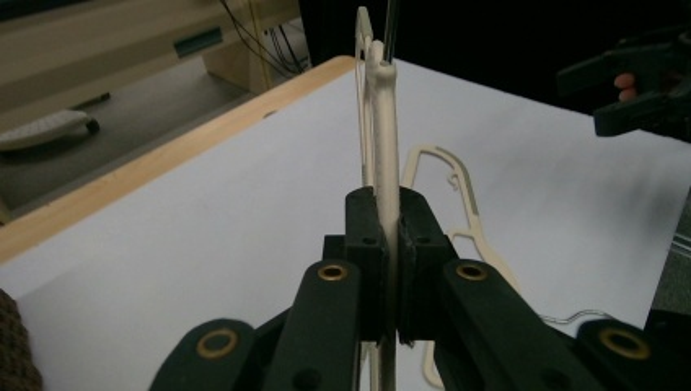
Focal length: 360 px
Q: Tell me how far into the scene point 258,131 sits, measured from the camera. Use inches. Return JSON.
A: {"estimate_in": 20.1}
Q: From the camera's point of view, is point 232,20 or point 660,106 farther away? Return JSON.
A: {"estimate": "point 232,20"}
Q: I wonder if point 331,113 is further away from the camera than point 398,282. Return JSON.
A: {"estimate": true}
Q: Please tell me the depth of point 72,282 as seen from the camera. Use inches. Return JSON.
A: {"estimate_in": 13.4}
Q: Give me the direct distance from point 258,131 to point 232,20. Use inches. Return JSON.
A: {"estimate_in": 47.2}
